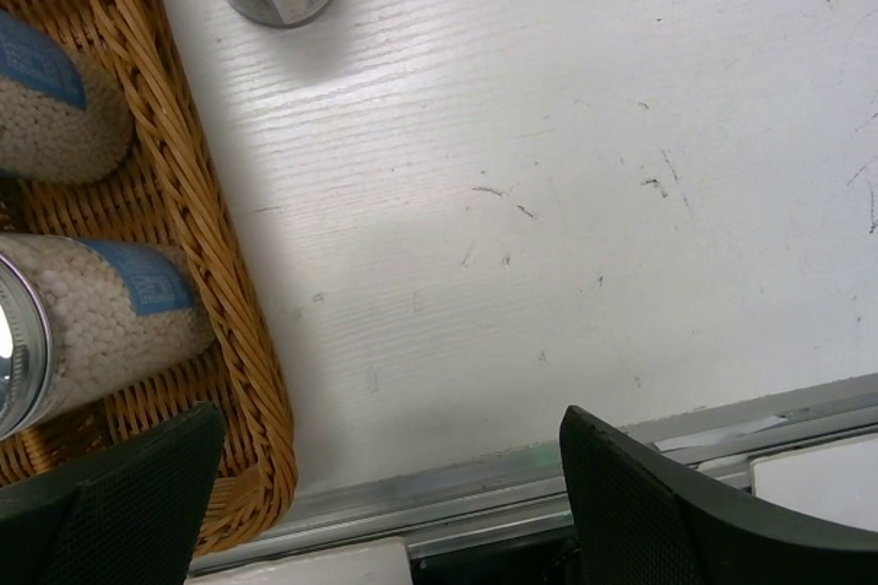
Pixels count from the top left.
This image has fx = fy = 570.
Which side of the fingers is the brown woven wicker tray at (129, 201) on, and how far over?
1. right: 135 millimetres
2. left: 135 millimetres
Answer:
2
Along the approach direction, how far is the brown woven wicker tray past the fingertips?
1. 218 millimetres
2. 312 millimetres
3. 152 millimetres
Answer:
3
